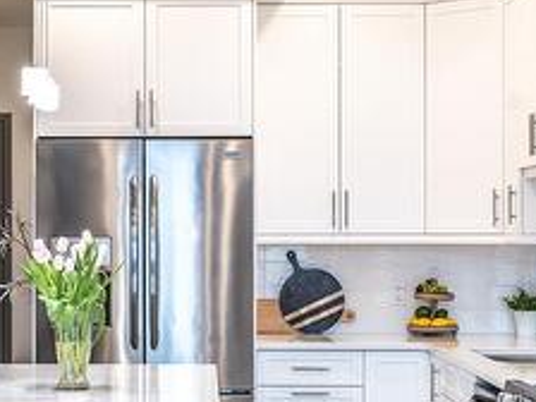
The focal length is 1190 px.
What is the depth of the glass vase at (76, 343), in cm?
361.7
